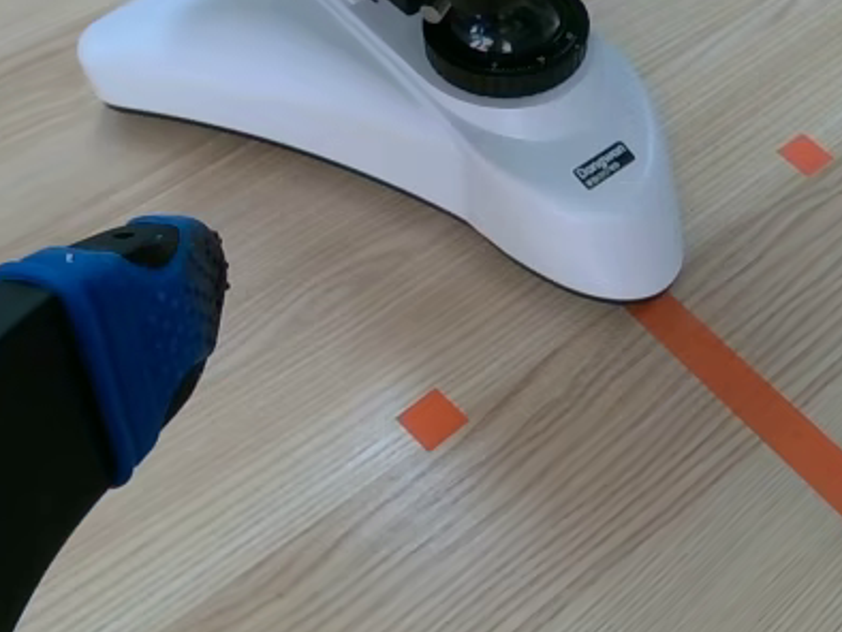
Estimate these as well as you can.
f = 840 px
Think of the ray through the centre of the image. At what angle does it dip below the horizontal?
58 deg.

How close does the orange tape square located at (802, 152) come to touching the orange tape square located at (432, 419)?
19.6 cm.

